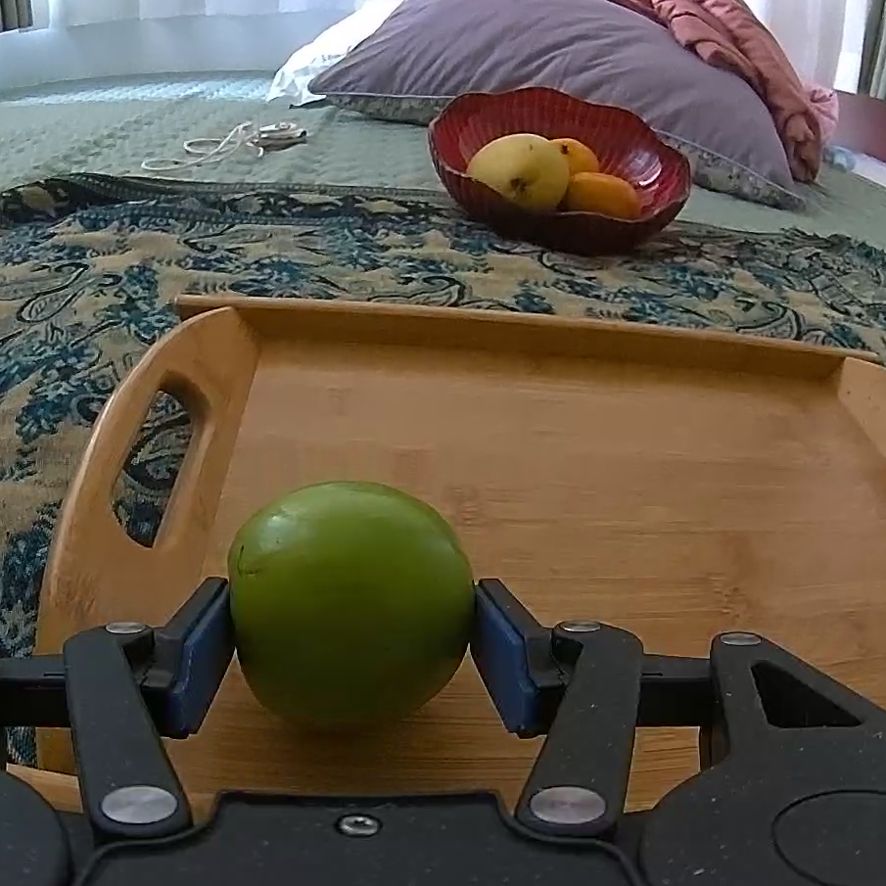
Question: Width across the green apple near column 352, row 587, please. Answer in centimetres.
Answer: 4.7 centimeters.

